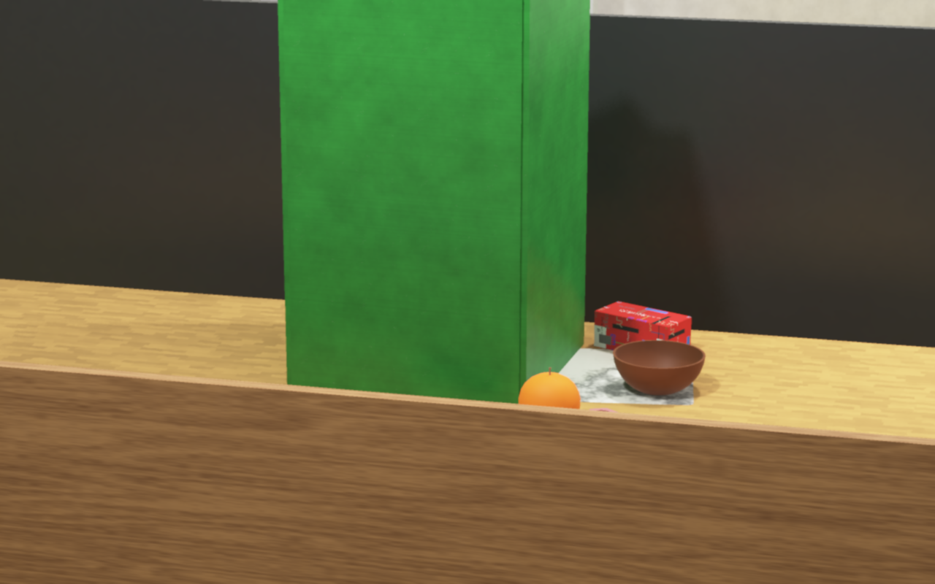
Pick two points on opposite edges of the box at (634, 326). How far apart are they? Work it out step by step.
True size ≈ 14.0 cm
Edges: (595, 325), (690, 328)
Size in pixels = √((690 - 595)² + (328 - 325)²) = 95 px
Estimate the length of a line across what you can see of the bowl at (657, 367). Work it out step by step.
True size ≈ 11.4 cm
Edges: (616, 367), (701, 367)
Size in pixels = 701 - 616 = 85 px
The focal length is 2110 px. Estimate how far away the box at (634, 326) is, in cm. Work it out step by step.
Distance from the camera = focal length × true size / size in pixels = 2110 × 14.0 / 95 = 310.9 cm
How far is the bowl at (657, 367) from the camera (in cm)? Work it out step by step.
Distance from the camera = focal length × true size / size in pixels = 2110 × 11.4 / 85 = 283.0 cm
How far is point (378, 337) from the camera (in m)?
2.844
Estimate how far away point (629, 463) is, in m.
2.393
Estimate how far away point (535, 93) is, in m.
2.722
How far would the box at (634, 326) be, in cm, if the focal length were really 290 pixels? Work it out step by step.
Distance from the camera = focal length × true size / size in pixels = 290 × 14.0 / 95 = 42.7 cm
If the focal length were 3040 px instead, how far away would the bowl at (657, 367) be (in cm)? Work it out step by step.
Distance from the camera = focal length × true size / size in pixels = 3040 × 11.4 / 85 = 407.7 cm
